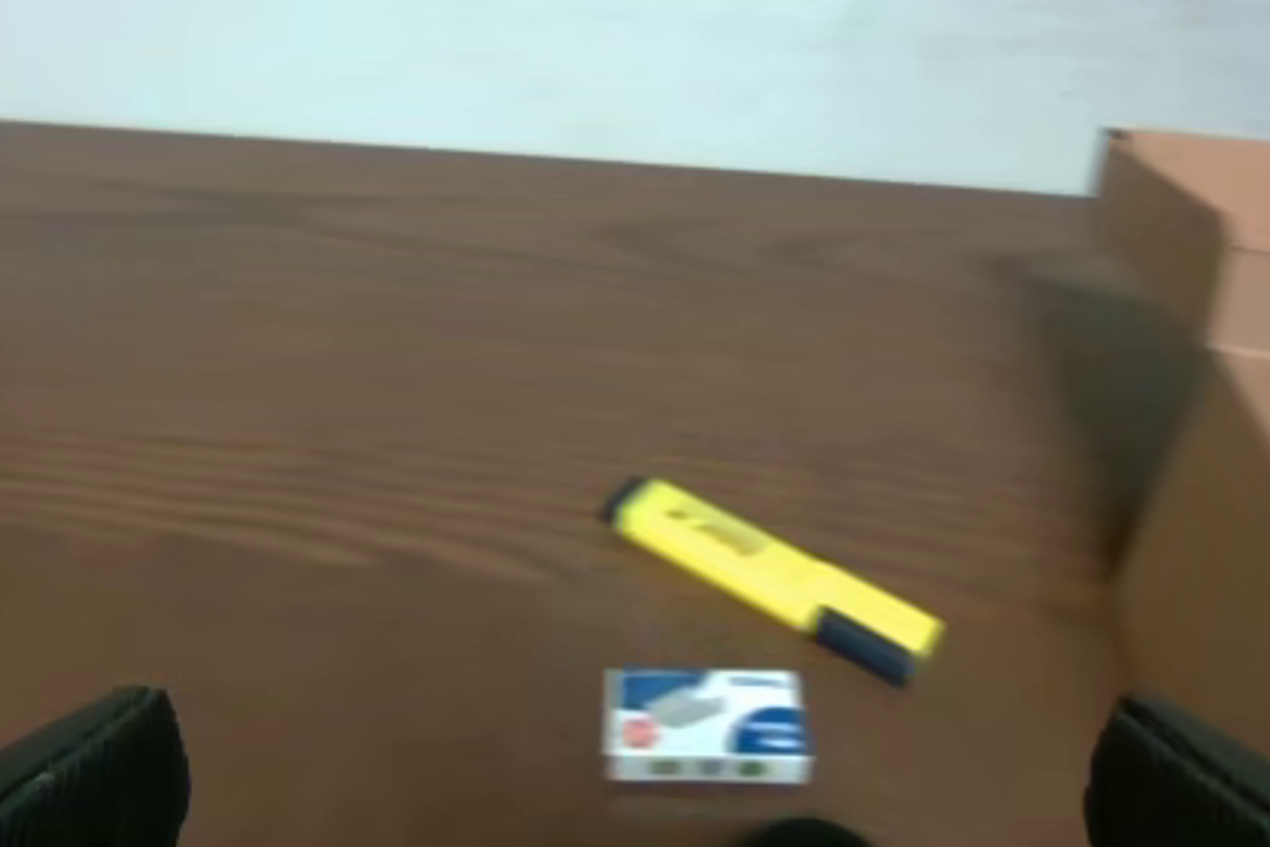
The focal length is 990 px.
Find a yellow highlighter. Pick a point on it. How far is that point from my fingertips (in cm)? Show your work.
Where the fingertips would meet: at (621, 745), depth ≈ 9.5 cm
Yellow highlighter: at (794, 587), depth ≈ 31.3 cm
Forward = object depth - fingertip depth = 31.3 - 9.5 = 21.8 cm
Right of the fingertips ≈ 5.3 cm
Down from the fingertips ≈ 2.7 cm
Straight-line distance = √(forward² + right² + down²) = √(21.8² + 5.3² + 2.7²) = 22.6 cm
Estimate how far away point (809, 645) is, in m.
0.312
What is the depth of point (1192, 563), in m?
0.277
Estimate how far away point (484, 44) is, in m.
0.581
